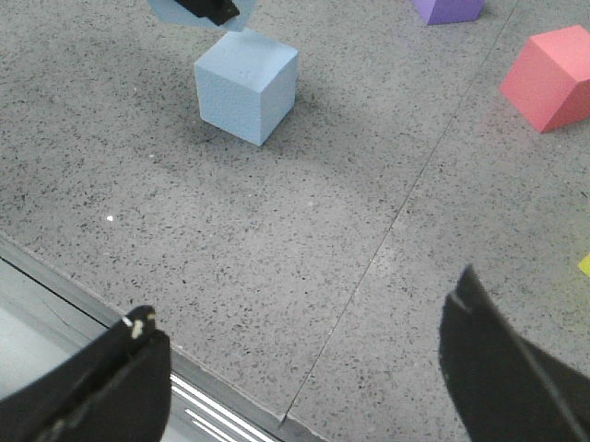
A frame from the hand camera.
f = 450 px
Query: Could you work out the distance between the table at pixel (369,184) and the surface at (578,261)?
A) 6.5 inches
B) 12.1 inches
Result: A)
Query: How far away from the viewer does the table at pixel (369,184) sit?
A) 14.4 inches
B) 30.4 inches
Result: A)
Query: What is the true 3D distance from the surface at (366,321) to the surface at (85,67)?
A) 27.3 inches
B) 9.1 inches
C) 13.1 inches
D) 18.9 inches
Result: C)
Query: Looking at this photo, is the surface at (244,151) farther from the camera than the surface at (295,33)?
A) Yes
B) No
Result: B)
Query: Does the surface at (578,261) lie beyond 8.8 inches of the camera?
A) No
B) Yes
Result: B)
